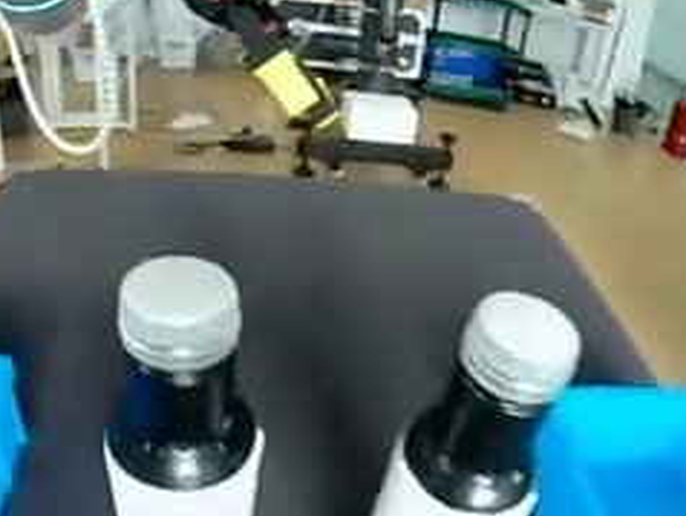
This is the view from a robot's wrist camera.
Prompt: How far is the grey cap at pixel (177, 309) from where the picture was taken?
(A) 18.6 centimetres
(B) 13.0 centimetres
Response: A

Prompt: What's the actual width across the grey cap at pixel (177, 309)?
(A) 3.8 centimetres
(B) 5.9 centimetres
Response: A

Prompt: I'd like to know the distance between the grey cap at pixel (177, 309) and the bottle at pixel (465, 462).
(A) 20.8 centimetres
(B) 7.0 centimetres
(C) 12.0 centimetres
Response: C

